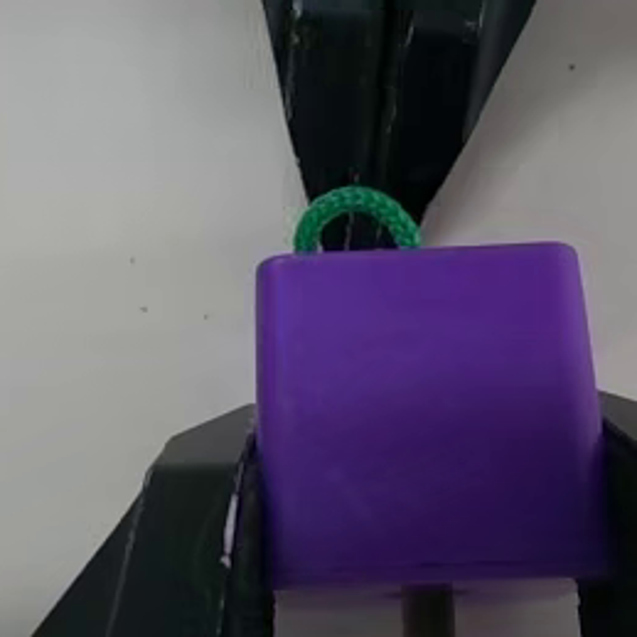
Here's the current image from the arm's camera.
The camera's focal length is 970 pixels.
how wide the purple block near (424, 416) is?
2.8 centimeters

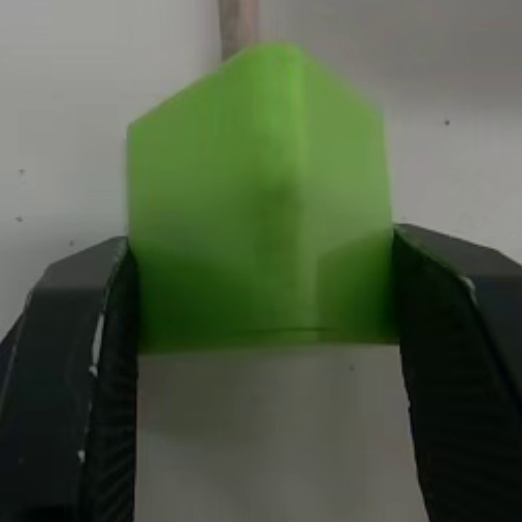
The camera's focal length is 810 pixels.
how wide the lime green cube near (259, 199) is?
3.1 centimeters

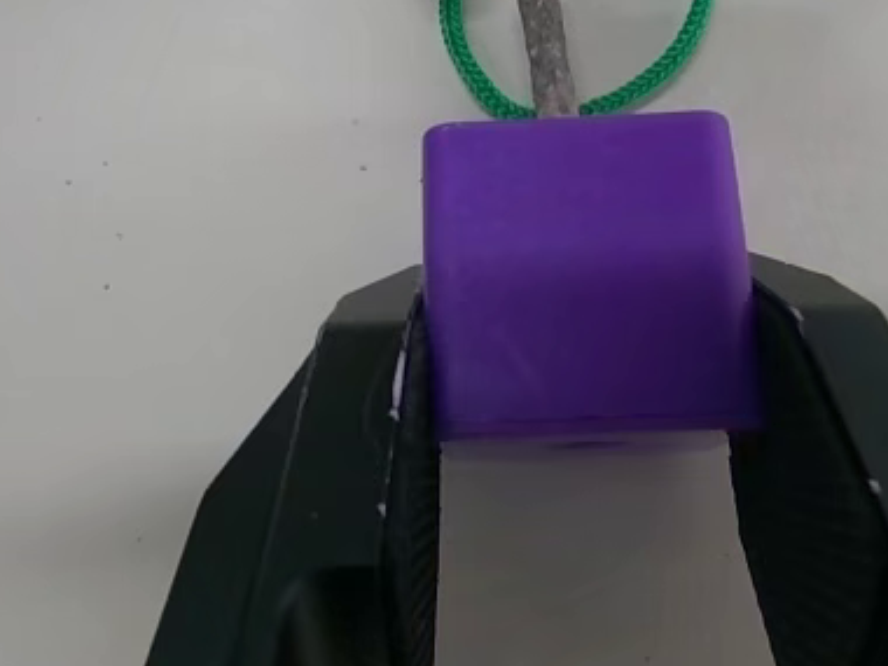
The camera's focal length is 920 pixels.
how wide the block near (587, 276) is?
2.8 centimeters

